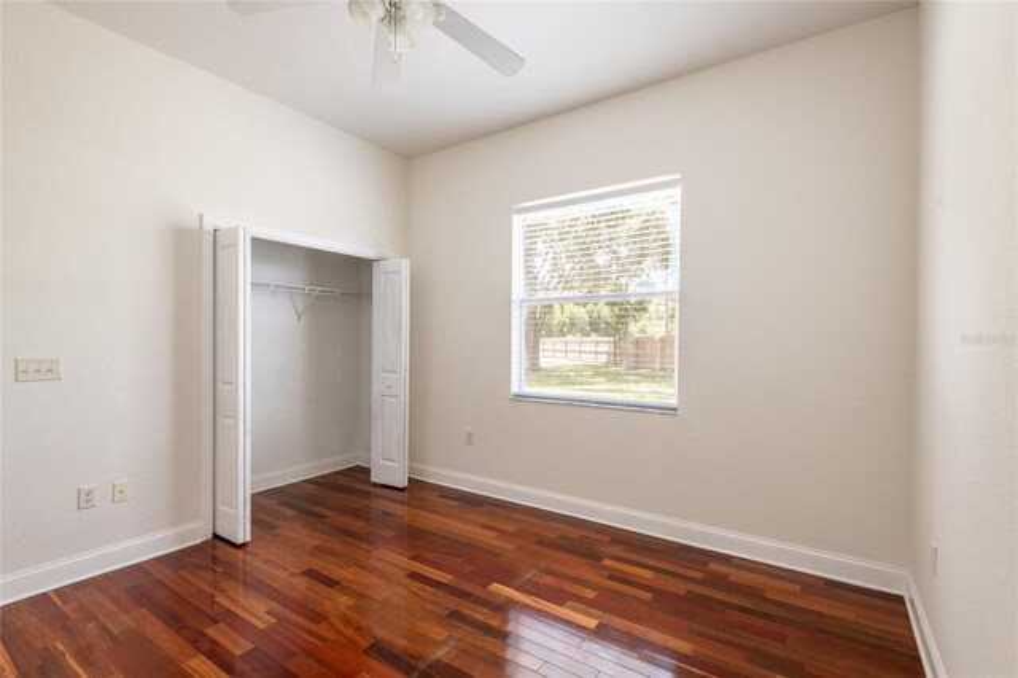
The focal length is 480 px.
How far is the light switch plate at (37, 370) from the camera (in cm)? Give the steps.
Endpoints: (14, 370), (61, 369)
Physical size ~ 24.1 cm
Size in pixels = sqrt((61 - 14)**2 + (370 - 369)**2) = 47 px
Distance from the camera = focal length * physical size / size in pixels = 480 * 24.1 / 47 = 246.1 cm
